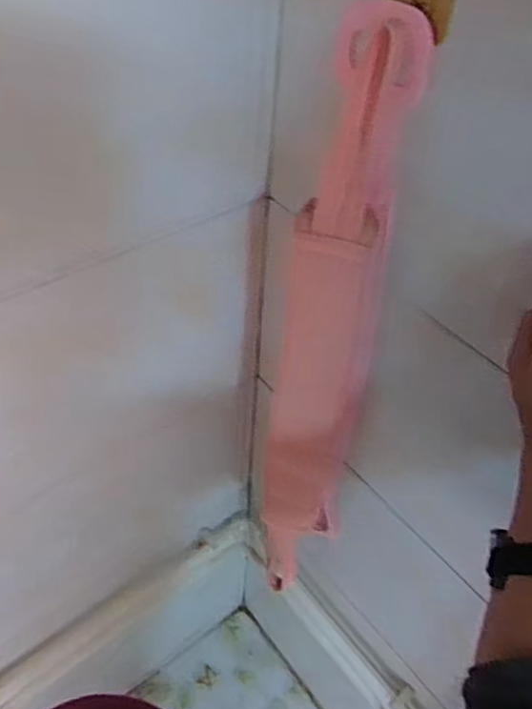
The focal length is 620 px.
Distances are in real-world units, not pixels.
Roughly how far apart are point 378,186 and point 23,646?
84.7 cm

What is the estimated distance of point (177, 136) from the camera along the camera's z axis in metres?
0.578

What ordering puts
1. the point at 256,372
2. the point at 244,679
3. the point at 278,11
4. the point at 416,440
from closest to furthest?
the point at 278,11, the point at 416,440, the point at 256,372, the point at 244,679

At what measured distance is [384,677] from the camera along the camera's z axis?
0.932 m

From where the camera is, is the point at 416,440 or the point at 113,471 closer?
the point at 416,440

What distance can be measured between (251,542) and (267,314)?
48.0cm

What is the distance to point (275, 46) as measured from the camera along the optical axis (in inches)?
21.90

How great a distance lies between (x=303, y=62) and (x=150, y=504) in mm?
685

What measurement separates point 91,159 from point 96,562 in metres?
0.654

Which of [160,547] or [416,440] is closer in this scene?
[416,440]

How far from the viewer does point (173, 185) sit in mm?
608

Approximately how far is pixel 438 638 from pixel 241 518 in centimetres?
40.2

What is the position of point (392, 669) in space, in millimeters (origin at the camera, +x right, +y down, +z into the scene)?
(188, 468, 924)

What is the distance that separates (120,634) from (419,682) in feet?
1.627

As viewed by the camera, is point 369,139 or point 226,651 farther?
point 226,651

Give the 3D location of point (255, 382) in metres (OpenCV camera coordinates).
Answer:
(-0.014, 0.040, 0.882)

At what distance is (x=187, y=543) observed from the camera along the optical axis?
106.7 cm

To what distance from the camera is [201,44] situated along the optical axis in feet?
1.741

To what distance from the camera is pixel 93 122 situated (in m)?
0.529

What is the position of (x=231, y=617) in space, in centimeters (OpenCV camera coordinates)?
(-8.0, 60.3, 142.6)

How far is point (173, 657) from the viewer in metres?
1.347

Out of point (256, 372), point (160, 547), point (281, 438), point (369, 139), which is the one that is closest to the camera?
point (369, 139)

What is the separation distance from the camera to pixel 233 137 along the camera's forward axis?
60.8 cm
